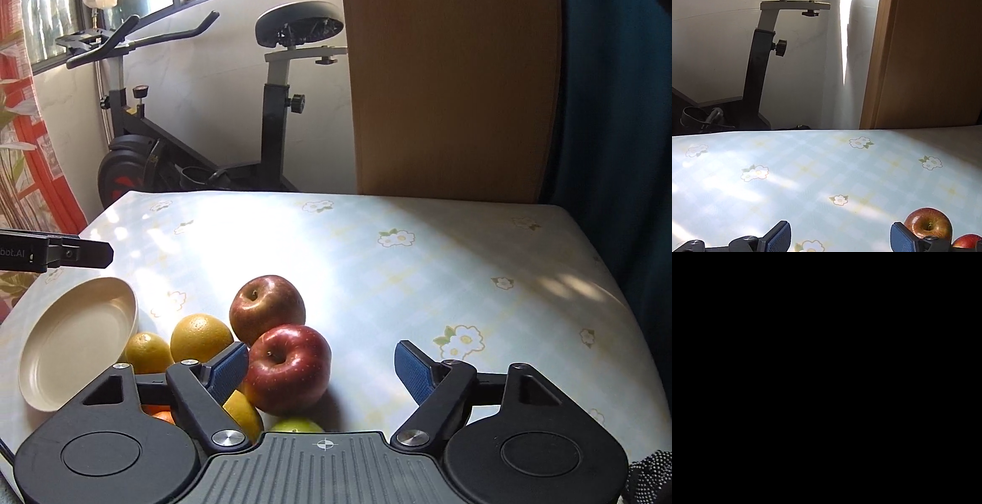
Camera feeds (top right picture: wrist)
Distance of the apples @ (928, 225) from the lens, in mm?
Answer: Roughly 243 millimeters from the viewpoint.
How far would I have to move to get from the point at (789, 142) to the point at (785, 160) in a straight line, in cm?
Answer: Just about 5.3 centimeters.
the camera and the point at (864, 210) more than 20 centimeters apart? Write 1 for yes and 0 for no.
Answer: 1
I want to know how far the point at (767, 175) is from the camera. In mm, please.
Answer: Approximately 372 millimeters.
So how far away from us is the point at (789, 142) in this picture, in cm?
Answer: Close to 45.0 centimeters.
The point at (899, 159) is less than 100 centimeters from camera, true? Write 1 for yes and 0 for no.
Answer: 1
